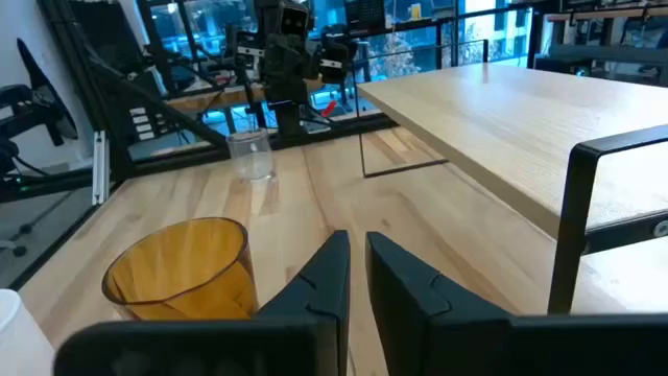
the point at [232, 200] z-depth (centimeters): 55.0
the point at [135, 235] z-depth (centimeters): 48.6
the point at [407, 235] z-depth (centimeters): 39.3
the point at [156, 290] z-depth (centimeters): 23.8
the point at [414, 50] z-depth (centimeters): 444.7
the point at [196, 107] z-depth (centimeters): 164.9
